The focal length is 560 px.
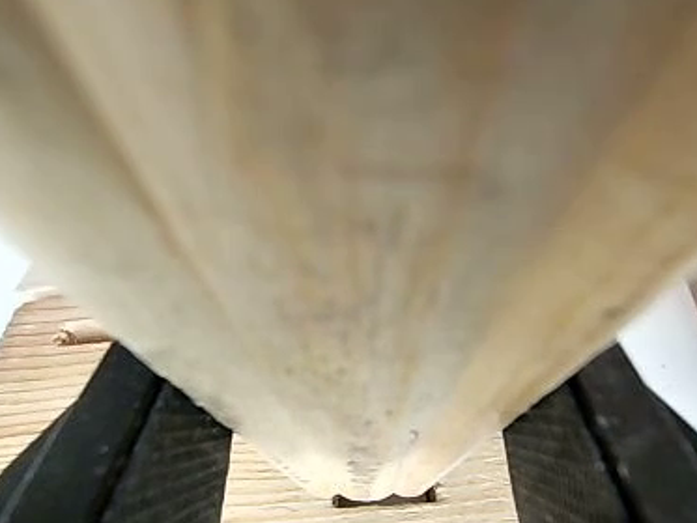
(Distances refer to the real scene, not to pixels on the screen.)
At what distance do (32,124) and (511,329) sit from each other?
0.151ft

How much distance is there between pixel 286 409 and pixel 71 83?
0.046 m

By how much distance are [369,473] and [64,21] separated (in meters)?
0.078

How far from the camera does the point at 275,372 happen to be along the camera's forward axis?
63 mm

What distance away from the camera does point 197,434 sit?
0.073 m

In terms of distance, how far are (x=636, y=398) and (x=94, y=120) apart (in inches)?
2.44

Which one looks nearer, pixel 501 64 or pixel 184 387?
pixel 501 64

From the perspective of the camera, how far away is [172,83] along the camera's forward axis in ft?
0.123

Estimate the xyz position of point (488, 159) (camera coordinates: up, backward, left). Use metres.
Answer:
(0.007, -0.041, -0.010)

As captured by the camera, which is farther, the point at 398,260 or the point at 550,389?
the point at 550,389

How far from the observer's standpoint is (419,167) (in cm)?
4.1

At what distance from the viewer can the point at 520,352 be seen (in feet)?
0.201

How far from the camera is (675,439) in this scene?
0.199ft

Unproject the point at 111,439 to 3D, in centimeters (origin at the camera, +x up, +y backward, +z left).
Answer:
(-1.9, -6.0, 2.5)

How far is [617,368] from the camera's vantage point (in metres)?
0.068

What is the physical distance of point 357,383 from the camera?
6.4 cm

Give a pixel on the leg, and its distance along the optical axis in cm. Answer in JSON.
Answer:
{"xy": [333, 98], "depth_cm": 3.8}
